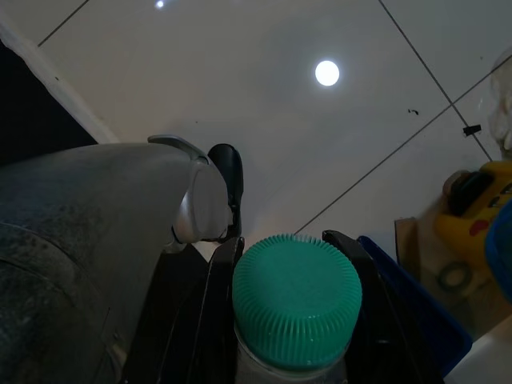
Q: How wide does the hand have to open to take the green ribbed cap? Spell it out.
A: Three centimetres
Q: From this vantage point, how far off is the green ribbed cap? Spell it out.
A: Seven centimetres
